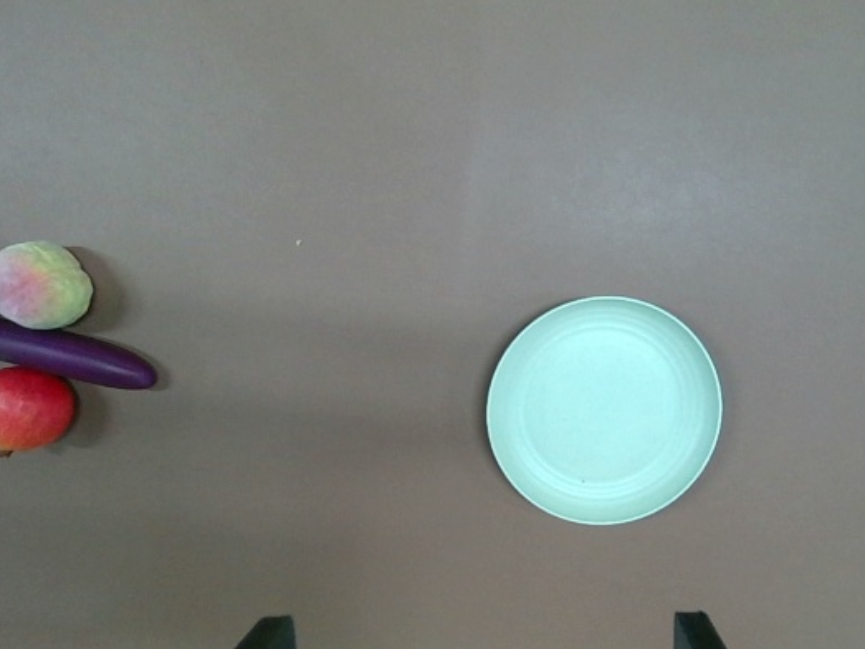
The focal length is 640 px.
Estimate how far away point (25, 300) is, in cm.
54.8
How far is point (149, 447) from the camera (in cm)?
64.3
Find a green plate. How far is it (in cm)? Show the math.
Position in the image: (602, 396)
Opposite edges: (520, 493), (685, 328)
Size in the image = sqrt((685 - 520)^2 + (493 - 328)^2) = 233 px
Real size ≈ 22.7 cm
Depth = focal length * real size / size in the image = 640 * 22.7 / 233 = 62.4 cm
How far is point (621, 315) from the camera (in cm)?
61.2
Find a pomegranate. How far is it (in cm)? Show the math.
Position in the image: (33, 401)
Opposite edges: (35, 370), (35, 447)
Size in the image = 447 - 370 = 77 px
Real size ≈ 7.2 cm
Depth = focal length * real size / size in the image = 640 * 7.2 / 77 = 59.8 cm
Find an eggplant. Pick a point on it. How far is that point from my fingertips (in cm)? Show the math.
Where the fingertips would meet: at (486, 625), depth ≈ 16.4 cm
Eggplant: at (63, 355), depth ≈ 58.4 cm
Forward = object depth - fingertip depth = 58.4 - 16.4 = 42.0 cm
Right of the fingertips ≈ -41.7 cm
Down from the fingertips ≈ -9.3 cm
Distance = sqrt(forward^2 + right^2 + down^2) = sqrt(42.0^2 + (-41.7)^2 + (-9.3)^2) = 59.9 cm
